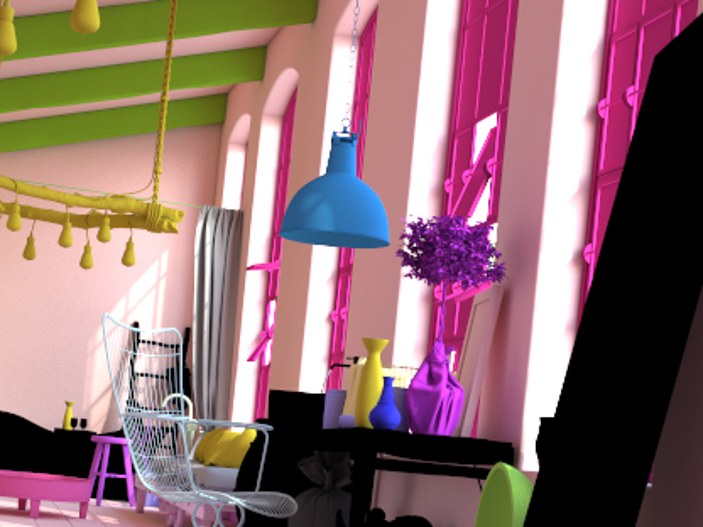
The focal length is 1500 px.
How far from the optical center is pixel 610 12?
643cm

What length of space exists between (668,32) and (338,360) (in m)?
4.84

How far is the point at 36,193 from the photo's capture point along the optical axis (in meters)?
10.1

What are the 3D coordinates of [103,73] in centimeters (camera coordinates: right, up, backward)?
(-213, 162, -1297)

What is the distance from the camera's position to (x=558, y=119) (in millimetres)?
6367

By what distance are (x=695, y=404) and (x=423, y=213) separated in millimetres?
3694

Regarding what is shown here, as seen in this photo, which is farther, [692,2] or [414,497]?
[414,497]

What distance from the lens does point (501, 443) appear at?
6.15m

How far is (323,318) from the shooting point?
1054 cm

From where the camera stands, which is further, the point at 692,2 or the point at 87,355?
the point at 87,355

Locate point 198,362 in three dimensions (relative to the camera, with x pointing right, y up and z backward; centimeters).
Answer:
(-136, -88, -1330)

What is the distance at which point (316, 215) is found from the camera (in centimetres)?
690

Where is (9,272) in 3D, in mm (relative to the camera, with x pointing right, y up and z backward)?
(-3400, -82, -14761)

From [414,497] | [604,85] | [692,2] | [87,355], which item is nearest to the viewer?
[692,2]

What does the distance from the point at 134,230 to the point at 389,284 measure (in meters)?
7.09

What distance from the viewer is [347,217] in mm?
6895

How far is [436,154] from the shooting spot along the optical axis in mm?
8397

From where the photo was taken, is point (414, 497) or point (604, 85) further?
point (414, 497)

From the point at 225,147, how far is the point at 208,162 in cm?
41

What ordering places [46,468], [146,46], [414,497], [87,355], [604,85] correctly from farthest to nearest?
[87,355] > [46,468] > [146,46] > [414,497] > [604,85]

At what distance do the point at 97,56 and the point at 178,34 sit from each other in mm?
1694

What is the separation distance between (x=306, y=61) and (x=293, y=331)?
212cm

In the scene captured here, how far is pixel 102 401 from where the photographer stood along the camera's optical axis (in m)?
14.9
